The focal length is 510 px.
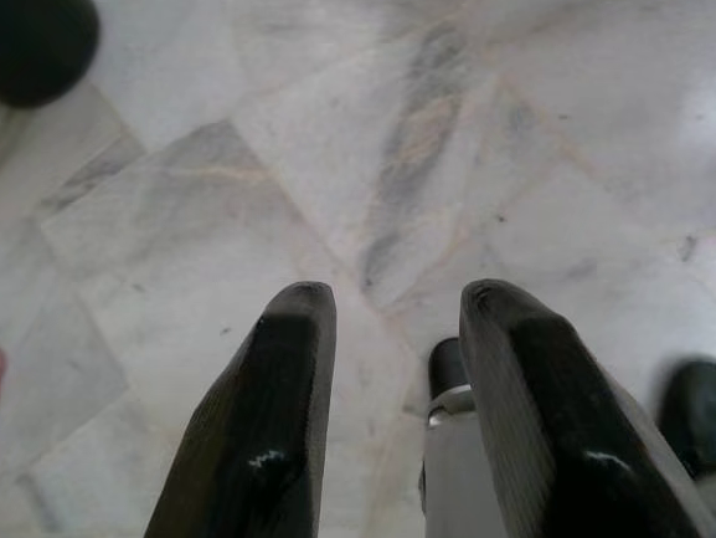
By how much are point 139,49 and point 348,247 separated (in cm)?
50.5

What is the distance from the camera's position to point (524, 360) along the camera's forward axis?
0.067 meters

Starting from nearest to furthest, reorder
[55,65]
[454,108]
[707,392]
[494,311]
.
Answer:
[494,311] → [707,392] → [454,108] → [55,65]

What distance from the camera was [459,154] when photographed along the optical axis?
653 mm

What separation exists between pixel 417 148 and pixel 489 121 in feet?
0.326

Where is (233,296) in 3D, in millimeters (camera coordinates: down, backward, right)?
(37, -680, -165)

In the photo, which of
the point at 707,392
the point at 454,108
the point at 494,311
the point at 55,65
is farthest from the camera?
the point at 55,65

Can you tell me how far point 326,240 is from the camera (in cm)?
66.7

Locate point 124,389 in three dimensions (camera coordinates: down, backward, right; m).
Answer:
(0.166, -0.699, -0.320)

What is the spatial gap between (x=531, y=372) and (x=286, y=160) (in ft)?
2.180

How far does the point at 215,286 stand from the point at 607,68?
0.588 m

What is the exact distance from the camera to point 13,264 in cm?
79.8

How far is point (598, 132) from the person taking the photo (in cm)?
62.5

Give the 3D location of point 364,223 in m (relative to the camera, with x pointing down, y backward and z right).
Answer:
(-0.060, -0.661, 0.009)

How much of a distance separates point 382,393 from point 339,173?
0.292 metres

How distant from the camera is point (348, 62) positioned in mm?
709

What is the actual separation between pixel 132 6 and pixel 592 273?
2.712 ft

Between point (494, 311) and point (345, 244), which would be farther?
point (345, 244)

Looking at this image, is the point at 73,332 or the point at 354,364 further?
the point at 73,332

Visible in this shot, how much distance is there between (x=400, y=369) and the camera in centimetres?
62.2

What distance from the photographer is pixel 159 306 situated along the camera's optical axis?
706mm

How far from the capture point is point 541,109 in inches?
25.30

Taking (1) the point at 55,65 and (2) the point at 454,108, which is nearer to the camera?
(2) the point at 454,108
